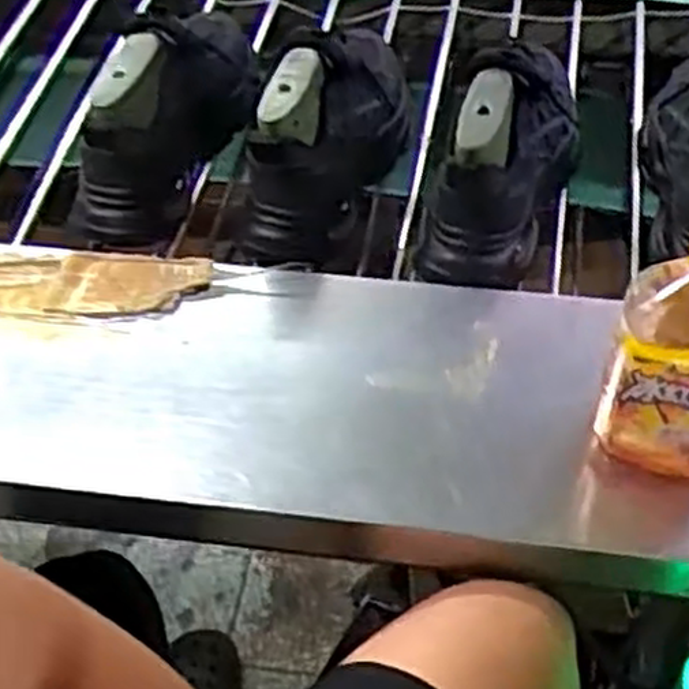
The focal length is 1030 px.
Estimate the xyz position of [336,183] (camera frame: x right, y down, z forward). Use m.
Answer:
(-0.007, -0.147, 0.953)

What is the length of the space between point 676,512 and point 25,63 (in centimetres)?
147.9

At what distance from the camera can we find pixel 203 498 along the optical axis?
76.3 cm

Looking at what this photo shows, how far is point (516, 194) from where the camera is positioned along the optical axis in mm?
895

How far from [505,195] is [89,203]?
389 millimetres

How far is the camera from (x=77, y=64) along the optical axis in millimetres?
1765

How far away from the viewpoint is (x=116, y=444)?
0.80 m

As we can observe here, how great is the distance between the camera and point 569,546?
0.71m

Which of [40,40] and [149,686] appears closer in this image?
[149,686]

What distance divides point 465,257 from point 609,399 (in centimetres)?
24.0

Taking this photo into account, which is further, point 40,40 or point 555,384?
point 40,40

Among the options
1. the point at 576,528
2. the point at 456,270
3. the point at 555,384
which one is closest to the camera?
the point at 576,528

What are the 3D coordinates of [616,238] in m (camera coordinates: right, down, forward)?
(0.431, -0.169, 1.623)

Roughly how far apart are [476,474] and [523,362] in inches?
4.60

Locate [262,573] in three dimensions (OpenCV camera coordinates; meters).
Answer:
(-0.127, 0.356, 1.597)

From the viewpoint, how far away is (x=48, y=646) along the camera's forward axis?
458 mm

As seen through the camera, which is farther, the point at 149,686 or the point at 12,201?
the point at 12,201

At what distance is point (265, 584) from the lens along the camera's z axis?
159.5cm

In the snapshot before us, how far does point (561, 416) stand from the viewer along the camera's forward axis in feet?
2.54

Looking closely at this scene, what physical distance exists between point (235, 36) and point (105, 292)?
0.34 m

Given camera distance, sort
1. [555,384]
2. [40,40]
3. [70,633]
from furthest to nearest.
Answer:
[40,40]
[555,384]
[70,633]

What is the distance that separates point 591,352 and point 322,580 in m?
0.87

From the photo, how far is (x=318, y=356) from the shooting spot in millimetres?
842
